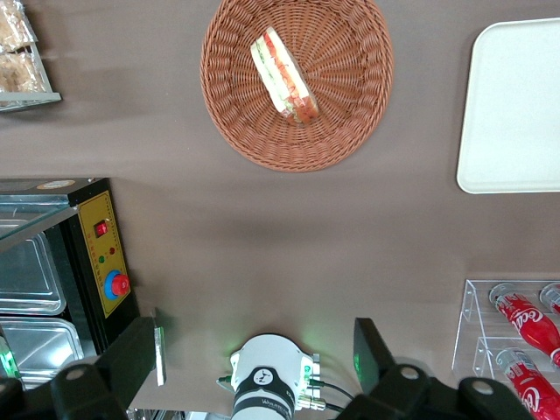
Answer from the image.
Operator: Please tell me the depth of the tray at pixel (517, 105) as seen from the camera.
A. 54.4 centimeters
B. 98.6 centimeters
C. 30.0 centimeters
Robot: A. 54.4 centimeters
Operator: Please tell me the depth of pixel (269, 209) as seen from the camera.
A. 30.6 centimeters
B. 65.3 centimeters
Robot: B. 65.3 centimeters
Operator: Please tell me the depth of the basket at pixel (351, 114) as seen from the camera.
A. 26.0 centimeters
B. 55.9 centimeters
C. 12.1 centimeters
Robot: B. 55.9 centimeters
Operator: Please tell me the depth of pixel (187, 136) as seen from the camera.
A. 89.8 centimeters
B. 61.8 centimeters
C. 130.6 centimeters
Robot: B. 61.8 centimeters
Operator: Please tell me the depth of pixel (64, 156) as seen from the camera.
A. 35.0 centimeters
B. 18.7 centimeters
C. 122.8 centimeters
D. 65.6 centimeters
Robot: D. 65.6 centimeters
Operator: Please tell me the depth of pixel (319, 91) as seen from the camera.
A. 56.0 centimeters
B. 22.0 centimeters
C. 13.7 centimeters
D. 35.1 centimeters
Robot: A. 56.0 centimeters
